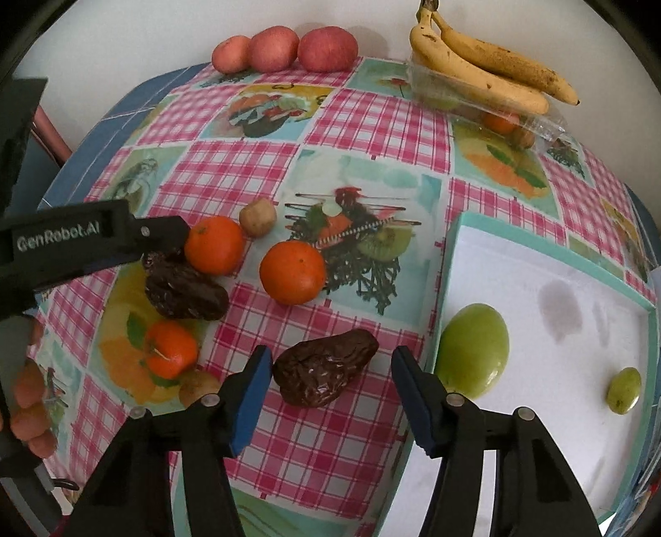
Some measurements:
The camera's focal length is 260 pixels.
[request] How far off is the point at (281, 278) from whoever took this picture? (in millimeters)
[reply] roughly 130 mm
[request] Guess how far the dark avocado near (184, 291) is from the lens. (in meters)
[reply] roughly 0.128 m
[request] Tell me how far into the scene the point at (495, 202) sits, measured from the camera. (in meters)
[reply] roughly 0.169 m
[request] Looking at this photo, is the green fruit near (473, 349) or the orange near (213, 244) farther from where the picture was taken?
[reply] the orange
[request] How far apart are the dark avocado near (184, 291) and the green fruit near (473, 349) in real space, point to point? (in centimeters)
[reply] roughly 15.3 cm
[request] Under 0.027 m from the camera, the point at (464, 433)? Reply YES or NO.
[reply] NO
